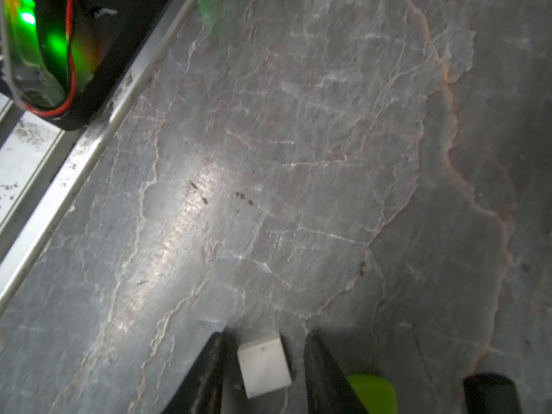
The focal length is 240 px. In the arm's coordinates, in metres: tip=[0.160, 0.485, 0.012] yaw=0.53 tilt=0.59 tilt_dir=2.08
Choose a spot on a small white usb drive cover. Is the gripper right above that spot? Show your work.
Small white usb drive cover: at (263, 363)
Where the gripper would land: (268, 344)
Offset right in the image ≈ -0.002 m
Offset up in the image ≈ -0.006 m
Image right, in the arm's axes = (cos(yaw), sin(yaw)) = (cos(0.53), sin(0.53)) = (0.863, 0.506)
Image up, in the arm's axes = (-sin(yaw), cos(yaw)) = (-0.506, 0.863)
Move = offset right × image right + offset up × image up = -0.002 × (0.863, 0.506) + (-0.006) × (-0.506, 0.863) = (0.001, -0.006) m
Goal = tip + move = (0.160, 0.485) + (0.001, -0.006) = (0.161, 0.479) m
Distance to move = √(0.001² + (-0.006)²) = 0.006 m
Lined up (within 0.02 m)? 0.006 < 0.02, so yes
